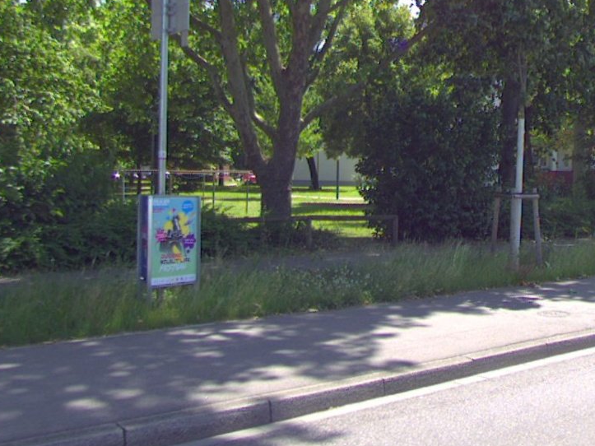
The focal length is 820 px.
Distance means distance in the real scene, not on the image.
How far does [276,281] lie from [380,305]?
1340mm

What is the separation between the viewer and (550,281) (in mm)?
11125

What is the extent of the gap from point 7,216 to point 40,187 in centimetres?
61

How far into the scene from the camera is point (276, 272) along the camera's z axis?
33.9 ft

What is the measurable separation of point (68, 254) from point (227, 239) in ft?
8.73

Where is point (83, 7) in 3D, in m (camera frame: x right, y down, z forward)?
(-5.91, -5.75, 22.82)

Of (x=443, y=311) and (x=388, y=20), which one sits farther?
(x=388, y=20)

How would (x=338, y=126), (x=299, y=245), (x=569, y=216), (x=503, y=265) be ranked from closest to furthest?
(x=503, y=265)
(x=299, y=245)
(x=569, y=216)
(x=338, y=126)

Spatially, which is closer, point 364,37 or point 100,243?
point 100,243

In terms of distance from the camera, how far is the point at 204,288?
8505 millimetres

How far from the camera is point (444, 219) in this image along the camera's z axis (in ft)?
55.3

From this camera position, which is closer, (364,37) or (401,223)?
(401,223)

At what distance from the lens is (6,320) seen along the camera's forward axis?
23.6 ft

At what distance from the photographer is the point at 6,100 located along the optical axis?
91.7 feet

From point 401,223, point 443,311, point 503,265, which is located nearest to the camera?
point 443,311

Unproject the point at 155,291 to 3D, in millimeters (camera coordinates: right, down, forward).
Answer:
(-1487, 691, 8800)

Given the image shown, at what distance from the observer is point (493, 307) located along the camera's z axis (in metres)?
8.94

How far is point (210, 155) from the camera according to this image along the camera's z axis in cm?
4889

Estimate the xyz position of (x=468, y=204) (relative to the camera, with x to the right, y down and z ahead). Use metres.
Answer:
(3.66, -0.37, 17.22)

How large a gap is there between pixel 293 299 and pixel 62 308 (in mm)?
2386

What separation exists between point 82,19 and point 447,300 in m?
16.7

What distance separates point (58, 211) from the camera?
1173 cm

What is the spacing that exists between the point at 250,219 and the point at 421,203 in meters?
4.08
